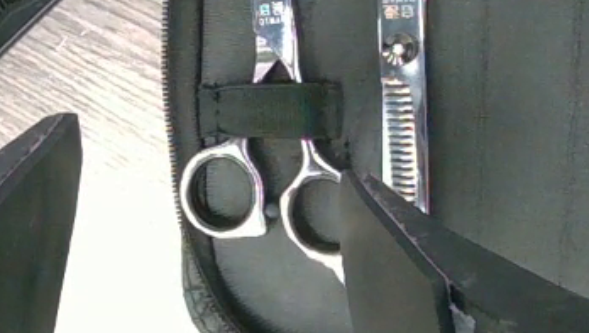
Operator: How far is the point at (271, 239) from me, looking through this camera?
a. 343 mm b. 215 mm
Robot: b. 215 mm
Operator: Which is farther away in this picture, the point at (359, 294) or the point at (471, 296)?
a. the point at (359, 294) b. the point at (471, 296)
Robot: a. the point at (359, 294)
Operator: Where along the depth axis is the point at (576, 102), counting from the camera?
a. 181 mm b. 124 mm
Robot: a. 181 mm
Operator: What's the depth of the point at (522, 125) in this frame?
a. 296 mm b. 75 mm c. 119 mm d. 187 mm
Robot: d. 187 mm
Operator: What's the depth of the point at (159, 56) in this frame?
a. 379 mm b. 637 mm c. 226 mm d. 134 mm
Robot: c. 226 mm
